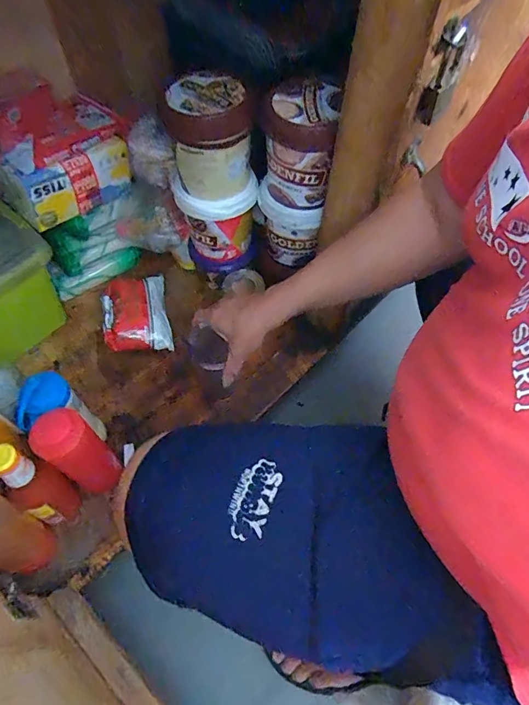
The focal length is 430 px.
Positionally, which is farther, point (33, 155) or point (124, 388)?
point (124, 388)

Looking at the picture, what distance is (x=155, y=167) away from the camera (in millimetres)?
794

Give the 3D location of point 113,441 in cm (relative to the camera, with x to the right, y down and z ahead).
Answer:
(-25.1, 14.7, 70.8)

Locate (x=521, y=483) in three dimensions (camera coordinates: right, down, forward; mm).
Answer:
(114, 58, 189)

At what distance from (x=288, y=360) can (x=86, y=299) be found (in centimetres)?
43.2

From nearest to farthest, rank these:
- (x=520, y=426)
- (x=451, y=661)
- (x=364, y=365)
1. (x=520, y=426)
2. (x=451, y=661)
3. (x=364, y=365)

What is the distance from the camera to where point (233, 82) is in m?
0.576

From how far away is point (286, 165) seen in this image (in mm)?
580

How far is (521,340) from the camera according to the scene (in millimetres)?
219

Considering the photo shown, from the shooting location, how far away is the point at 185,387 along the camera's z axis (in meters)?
0.763

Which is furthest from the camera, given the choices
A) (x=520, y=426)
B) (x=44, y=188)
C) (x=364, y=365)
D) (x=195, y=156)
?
(x=364, y=365)

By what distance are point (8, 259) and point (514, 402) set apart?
698 millimetres

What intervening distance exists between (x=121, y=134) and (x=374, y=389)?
2.212 ft

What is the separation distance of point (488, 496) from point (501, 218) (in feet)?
0.528

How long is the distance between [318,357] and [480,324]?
1.751ft

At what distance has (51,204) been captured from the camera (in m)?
0.692

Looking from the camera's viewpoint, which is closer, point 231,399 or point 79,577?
point 79,577

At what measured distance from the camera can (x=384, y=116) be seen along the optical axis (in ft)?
1.571

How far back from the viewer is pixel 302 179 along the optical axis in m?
0.588

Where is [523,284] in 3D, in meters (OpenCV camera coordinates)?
(0.152, -0.040, 0.250)

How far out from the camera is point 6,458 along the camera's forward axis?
18.99 inches

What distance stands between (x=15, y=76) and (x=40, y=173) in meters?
0.200

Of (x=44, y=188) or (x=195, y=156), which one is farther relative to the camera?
(x=44, y=188)
